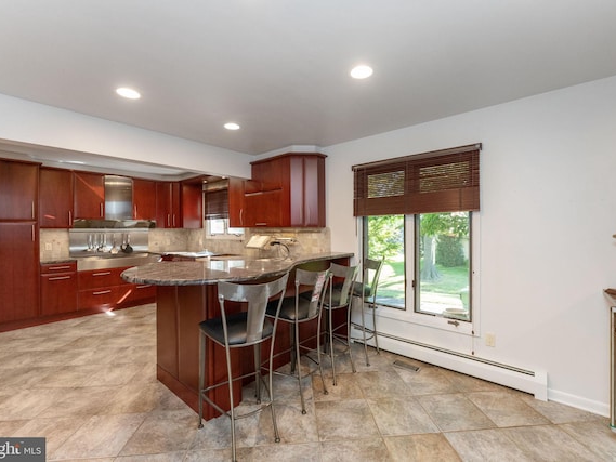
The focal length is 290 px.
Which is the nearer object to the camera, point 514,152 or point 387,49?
point 387,49

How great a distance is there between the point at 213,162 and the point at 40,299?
119 inches

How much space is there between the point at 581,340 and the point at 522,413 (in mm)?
718

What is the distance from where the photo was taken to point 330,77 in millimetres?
2033

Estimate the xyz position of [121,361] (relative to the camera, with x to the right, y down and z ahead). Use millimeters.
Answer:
(-1847, 1302, 2965)

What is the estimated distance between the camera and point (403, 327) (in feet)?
10.2

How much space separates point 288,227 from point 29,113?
104 inches

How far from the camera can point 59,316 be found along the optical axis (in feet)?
14.1

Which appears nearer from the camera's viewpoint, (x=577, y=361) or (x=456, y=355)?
(x=577, y=361)

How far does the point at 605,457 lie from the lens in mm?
1653

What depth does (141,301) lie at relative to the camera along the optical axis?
5164 millimetres

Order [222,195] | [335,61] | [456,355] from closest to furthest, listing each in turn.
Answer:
1. [335,61]
2. [456,355]
3. [222,195]

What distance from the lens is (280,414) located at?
2.11m

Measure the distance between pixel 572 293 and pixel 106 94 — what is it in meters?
3.88

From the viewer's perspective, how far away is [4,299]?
379cm

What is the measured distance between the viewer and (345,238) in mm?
3606

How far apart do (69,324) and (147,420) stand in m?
3.06

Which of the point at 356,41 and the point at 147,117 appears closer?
the point at 356,41

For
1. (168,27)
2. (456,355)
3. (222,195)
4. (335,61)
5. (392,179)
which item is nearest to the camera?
(168,27)

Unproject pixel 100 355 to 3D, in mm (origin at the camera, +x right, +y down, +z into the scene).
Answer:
(-2168, 1300, 3124)

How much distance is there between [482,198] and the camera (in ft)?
8.50

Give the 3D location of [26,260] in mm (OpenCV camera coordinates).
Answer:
(-3680, 381, 3945)

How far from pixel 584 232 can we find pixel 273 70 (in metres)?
2.54
